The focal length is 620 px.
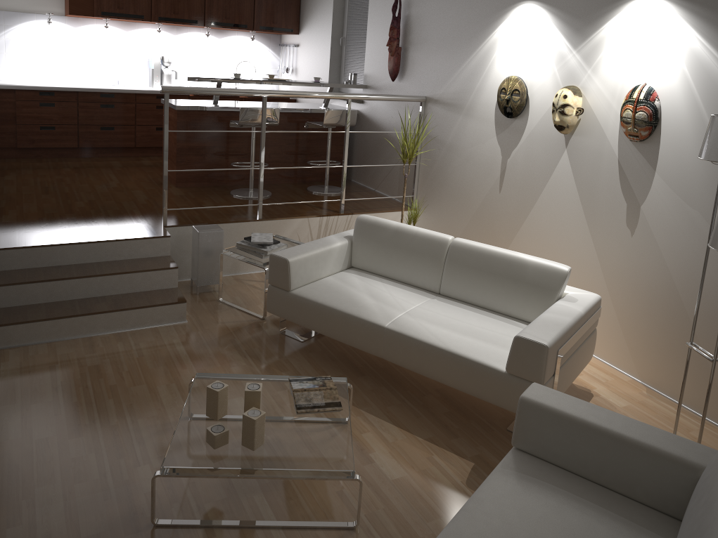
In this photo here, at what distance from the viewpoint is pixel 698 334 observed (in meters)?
3.48

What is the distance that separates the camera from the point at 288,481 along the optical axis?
9.22 feet

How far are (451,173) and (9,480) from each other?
12.3 ft

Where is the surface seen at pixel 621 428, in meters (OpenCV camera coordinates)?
(0.93, 0.55, 2.30)

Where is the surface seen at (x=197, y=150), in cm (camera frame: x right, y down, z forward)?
(-156, -114, 584)

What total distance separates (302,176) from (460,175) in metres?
2.00

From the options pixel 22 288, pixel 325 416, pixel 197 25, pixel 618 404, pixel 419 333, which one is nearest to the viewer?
pixel 325 416

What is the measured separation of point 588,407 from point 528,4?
3002 mm

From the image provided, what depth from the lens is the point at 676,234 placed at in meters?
3.49

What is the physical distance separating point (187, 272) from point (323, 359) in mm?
1608

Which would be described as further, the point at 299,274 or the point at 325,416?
the point at 299,274

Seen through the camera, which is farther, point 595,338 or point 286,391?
point 595,338

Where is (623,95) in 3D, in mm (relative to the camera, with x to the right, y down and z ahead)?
(1613, -1047, 3636)

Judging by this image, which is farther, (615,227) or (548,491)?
(615,227)

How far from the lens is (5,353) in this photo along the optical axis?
3.64 m

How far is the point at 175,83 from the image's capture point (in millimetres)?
7708

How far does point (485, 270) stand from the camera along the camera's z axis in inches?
145

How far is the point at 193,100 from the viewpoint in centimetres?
618

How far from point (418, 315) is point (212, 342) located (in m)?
1.32

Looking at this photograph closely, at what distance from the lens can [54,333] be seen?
3797 millimetres

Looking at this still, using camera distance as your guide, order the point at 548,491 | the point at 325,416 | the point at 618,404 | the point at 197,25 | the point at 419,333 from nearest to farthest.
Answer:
the point at 548,491 → the point at 325,416 → the point at 419,333 → the point at 618,404 → the point at 197,25

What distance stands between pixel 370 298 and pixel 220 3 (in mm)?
5007

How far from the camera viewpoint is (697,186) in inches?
131
